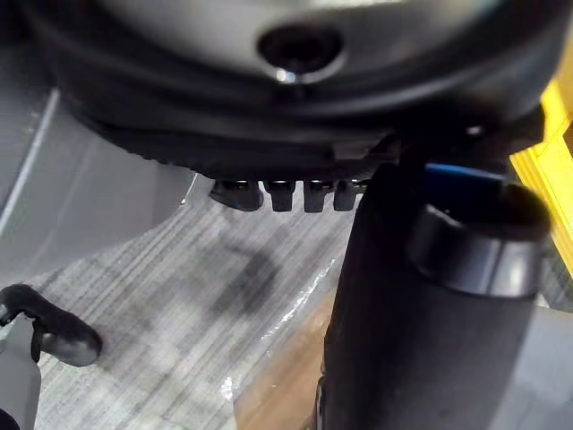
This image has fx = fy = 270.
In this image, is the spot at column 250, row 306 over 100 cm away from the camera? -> No
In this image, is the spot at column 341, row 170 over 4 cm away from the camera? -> Yes
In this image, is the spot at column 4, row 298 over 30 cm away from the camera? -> Yes
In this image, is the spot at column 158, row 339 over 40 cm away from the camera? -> Yes
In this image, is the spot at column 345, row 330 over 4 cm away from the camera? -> Yes
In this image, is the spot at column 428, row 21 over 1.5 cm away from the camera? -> Yes
